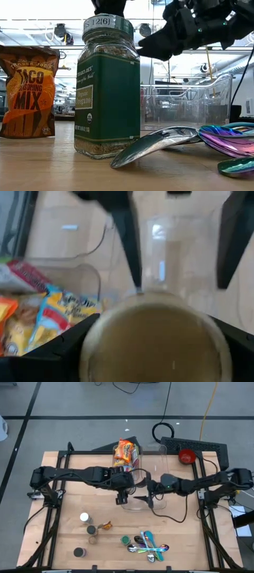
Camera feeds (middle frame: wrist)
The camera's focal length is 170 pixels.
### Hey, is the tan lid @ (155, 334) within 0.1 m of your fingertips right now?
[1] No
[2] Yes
2

